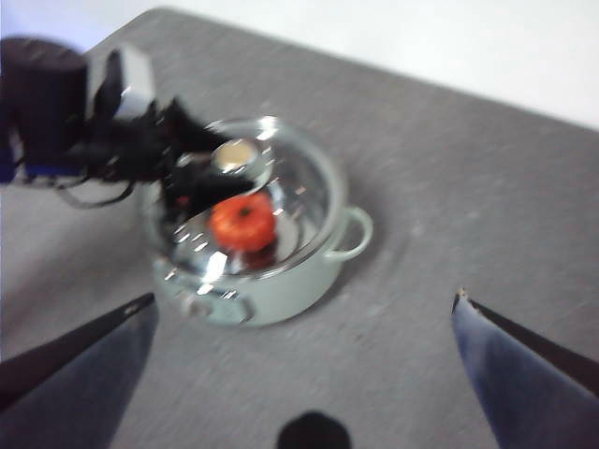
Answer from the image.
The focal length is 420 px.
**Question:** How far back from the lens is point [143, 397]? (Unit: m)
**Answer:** 0.489 m

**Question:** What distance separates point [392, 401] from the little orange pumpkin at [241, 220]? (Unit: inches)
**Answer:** 10.6 in

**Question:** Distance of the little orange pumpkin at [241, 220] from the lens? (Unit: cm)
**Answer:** 49.5 cm

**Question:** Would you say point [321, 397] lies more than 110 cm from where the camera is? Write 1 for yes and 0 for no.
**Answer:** 0

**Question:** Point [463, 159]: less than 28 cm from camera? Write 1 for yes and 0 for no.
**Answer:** 0

